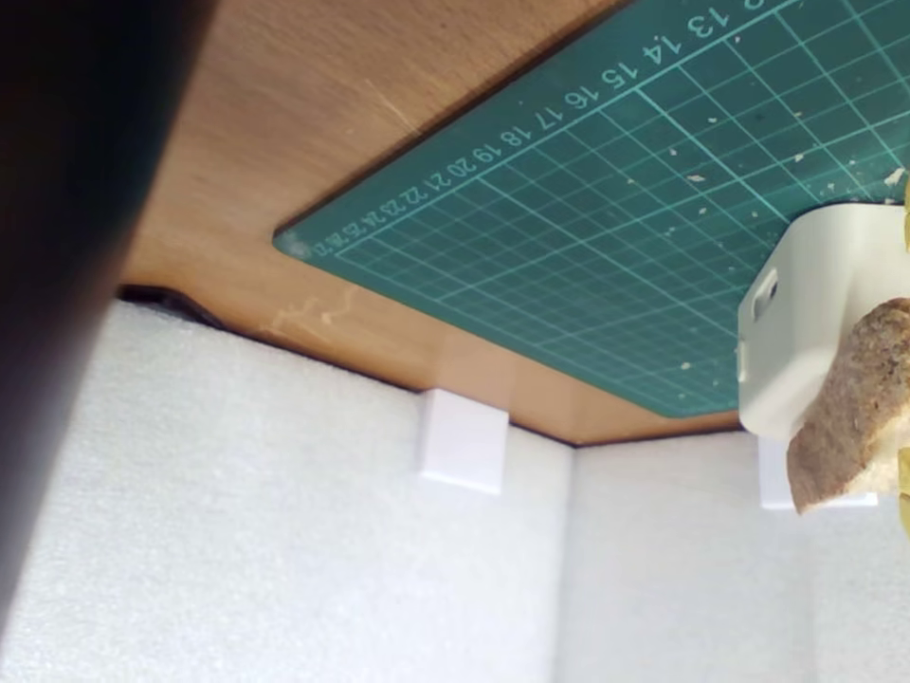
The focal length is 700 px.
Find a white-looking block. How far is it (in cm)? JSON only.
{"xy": [464, 428], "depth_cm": 49.8}
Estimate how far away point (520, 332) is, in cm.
37.0
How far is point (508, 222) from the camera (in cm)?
27.1
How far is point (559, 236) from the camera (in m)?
0.276
